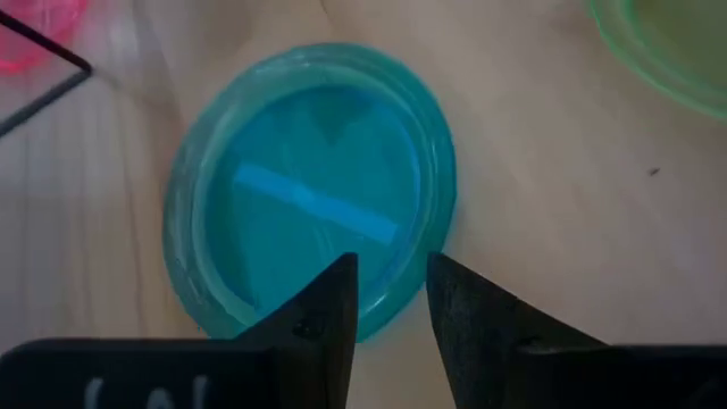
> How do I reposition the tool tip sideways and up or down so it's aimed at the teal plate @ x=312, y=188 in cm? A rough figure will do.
4 to the left / 1 up
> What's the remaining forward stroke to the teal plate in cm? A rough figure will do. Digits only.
7
